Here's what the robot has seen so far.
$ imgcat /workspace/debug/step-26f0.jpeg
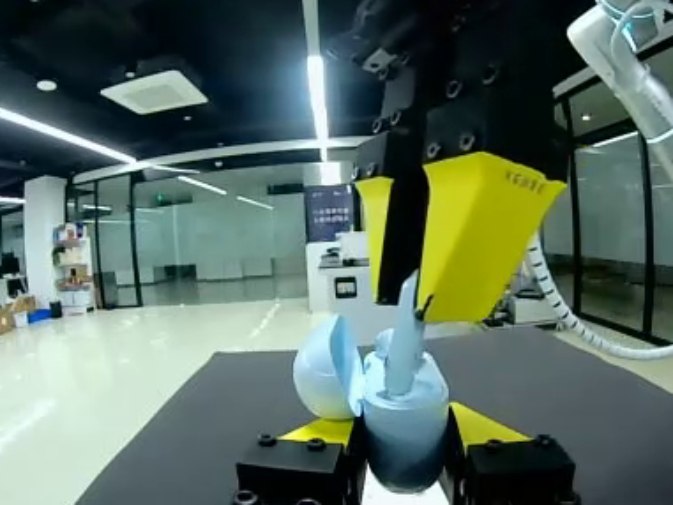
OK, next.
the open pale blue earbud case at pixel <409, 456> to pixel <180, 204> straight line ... 5.6 m.
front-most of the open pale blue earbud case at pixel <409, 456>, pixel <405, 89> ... The open pale blue earbud case at pixel <409, 456>.
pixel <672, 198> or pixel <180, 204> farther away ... Pixel <180, 204>.
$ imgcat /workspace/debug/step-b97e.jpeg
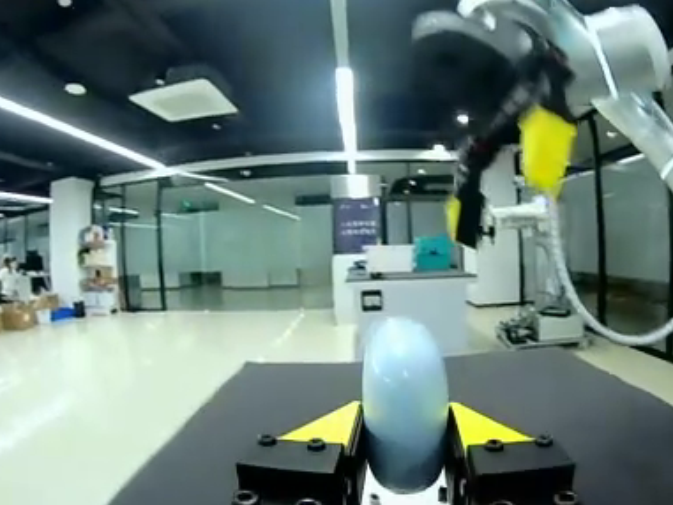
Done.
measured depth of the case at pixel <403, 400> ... 0.1 m.
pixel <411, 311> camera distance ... 2.7 m.
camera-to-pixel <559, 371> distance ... 0.6 m.
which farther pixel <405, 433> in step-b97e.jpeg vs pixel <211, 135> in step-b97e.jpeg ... Pixel <211, 135> in step-b97e.jpeg.
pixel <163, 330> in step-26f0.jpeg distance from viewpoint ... 3.8 m.
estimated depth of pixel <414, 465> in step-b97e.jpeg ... 0.1 m.
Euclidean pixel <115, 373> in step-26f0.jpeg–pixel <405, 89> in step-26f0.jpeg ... 3.2 m.
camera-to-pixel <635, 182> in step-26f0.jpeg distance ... 2.3 m.
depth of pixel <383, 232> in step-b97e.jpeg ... 4.8 m.
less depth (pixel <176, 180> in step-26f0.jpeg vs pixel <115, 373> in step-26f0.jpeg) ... Pixel <115, 373> in step-26f0.jpeg.
